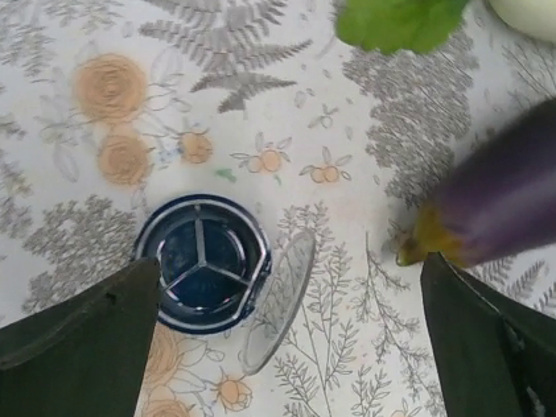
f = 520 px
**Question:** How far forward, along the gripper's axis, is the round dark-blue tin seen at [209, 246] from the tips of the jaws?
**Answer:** Around 8 centimetres.

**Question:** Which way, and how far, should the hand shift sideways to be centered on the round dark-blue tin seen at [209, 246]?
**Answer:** 5 centimetres left.

